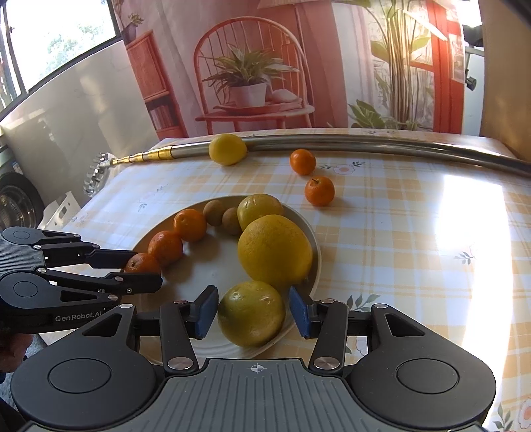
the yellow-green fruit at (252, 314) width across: 39 mm.
